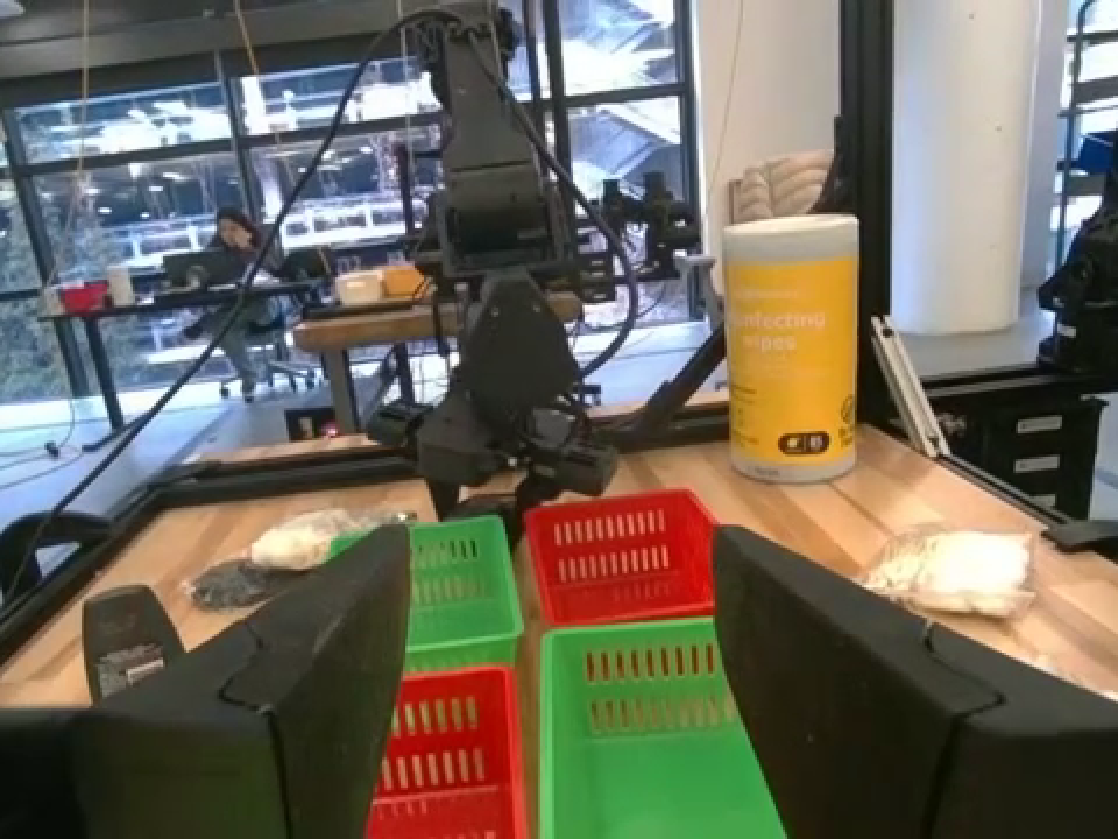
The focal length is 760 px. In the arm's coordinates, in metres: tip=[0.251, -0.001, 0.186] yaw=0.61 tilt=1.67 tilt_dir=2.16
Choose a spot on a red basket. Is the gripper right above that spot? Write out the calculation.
Red basket: pixel (620, 548)
Spot straight below the gripper: below the picture
Error right in the picture ≈ 0.049 m
Error up in the picture ≈ 0.381 m
Picture right, in the arm's axes = (cos(yaw), sin(yaw)) = (cos(0.61), sin(0.61)) = (0.820, 0.573)
Picture up, in the arm's axes = (-sin(yaw), cos(yaw)) = (-0.573, 0.820)
Move = error right · picture right + error up · picture up = 0.049 · (0.820, 0.573) + 0.381 · (-0.573, 0.820) = (-0.178, 0.340) m
Target = tip + move = (0.251, -0.001) + (-0.178, 0.340) = (0.073, 0.339) m
Length of the move = √((-0.178)² + 0.340²) = 0.384 m
Lined up (within 0.02 m)? 0.384 ≥ 0.02, so no
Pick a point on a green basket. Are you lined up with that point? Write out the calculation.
Green basket: pixel (485, 607)
Spot straight below the gripper: below the picture
Error right in the picture ≈ -0.045 m
Error up in the picture ≈ 0.345 m
Picture right, in the arm's axes = (cos(yaw), sin(yaw)) = (cos(0.61), sin(0.61)) = (0.820, 0.573)
Picture up, in the arm's axes = (-sin(yaw), cos(yaw)) = (-0.573, 0.820)
Move = error right · picture right + error up · picture up = -0.045 · (0.820, 0.573) + 0.345 · (-0.573, 0.820) = (-0.235, 0.257) m
Target = tip + move = (0.251, -0.001) + (-0.235, 0.257) = (0.016, 0.256) m
Length of the move = √((-0.235)² + 0.257²) = 0.348 m
Lined up (within 0.02 m)? 0.348 ≥ 0.02, so no
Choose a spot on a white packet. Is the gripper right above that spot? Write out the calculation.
White packet: pixel (942, 569)
Spot straight below the gripper: below the picture
Error right in the picture ≈ 0.239 m
Error up in the picture ≈ 0.325 m
Picture right, in the arm's axes = (cos(yaw), sin(yaw)) = (cos(0.61), sin(0.61)) = (0.820, 0.573)
Picture up, in the arm's axes = (-sin(yaw), cos(yaw)) = (-0.573, 0.820)
Move = error right · picture right + error up · picture up = 0.239 · (0.820, 0.573) + 0.325 · (-0.573, 0.820) = (0.010, 0.403) m
Target = tip + move = (0.251, -0.001) + (0.010, 0.403) = (0.261, 0.402) m
Length of the move = √(0.010² + 0.403²) = 0.403 m
Lined up (within 0.02 m)? 0.403 ≥ 0.02, so no
